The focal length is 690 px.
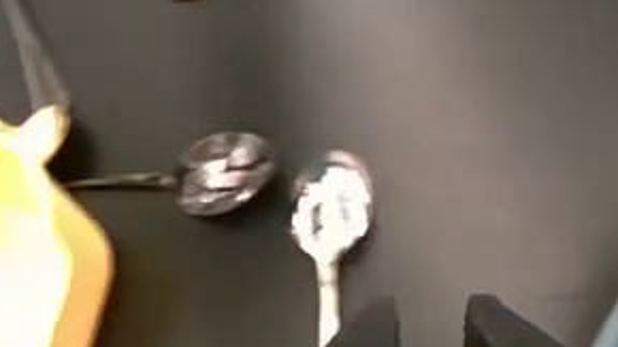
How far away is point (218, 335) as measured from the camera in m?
0.300

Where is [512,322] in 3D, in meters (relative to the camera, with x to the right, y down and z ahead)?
(0.028, 0.020, 0.092)

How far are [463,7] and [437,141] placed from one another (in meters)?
0.070

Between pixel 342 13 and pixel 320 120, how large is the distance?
5.7cm

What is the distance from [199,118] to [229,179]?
0.053m

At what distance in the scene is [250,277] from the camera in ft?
1.005

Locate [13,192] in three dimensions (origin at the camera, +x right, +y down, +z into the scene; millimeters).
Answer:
(-136, 9, 329)

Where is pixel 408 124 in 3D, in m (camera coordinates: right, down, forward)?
(0.046, -0.022, 0.316)

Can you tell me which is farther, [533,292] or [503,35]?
[503,35]

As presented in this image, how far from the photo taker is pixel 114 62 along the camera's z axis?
361 mm

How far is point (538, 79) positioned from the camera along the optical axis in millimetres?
310

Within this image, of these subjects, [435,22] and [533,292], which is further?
[435,22]

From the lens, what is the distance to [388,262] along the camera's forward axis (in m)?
0.295

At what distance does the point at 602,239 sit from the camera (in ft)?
0.918

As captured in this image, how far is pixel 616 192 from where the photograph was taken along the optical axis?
0.285 m

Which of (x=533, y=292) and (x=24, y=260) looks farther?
(x=24, y=260)

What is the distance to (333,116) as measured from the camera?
32.5cm

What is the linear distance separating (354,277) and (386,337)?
0.212m

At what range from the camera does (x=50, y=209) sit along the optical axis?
26.3cm

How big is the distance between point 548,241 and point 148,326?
0.178 m

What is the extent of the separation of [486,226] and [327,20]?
0.129 meters
